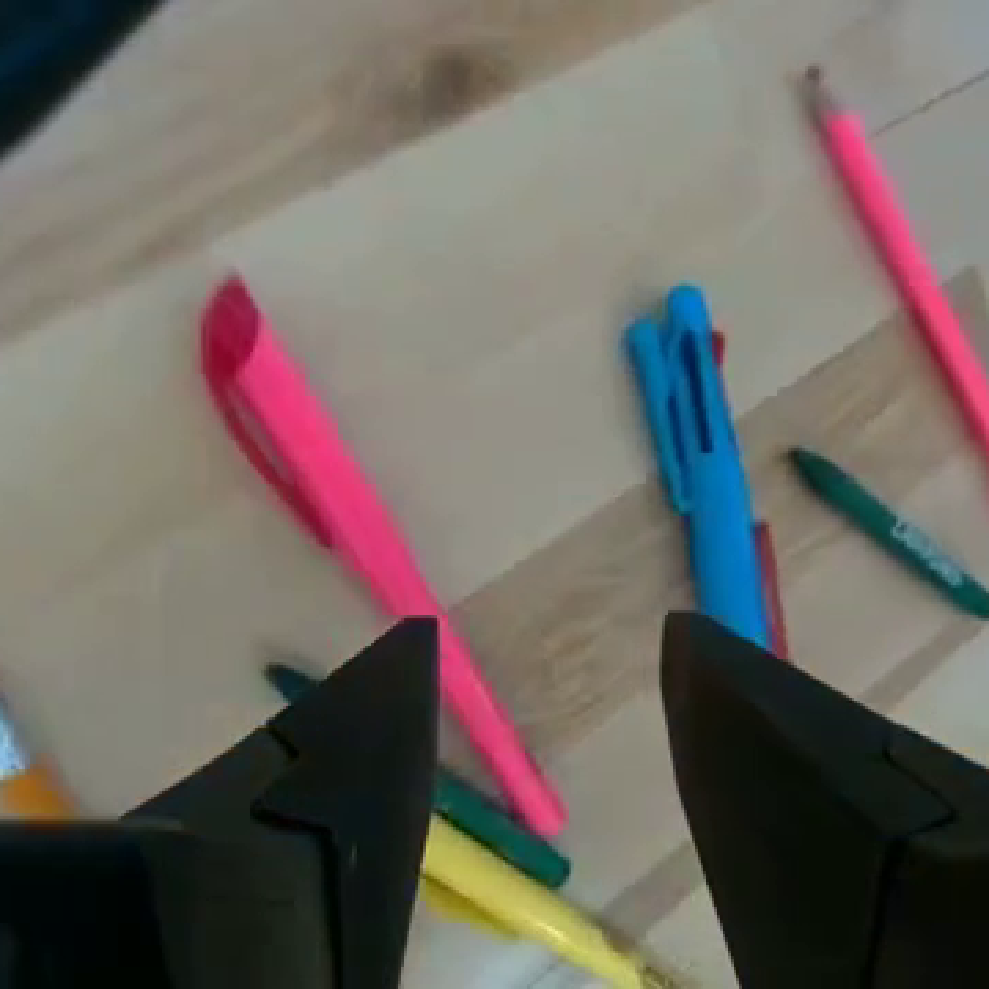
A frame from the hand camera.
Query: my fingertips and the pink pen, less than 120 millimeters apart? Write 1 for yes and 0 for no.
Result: 1
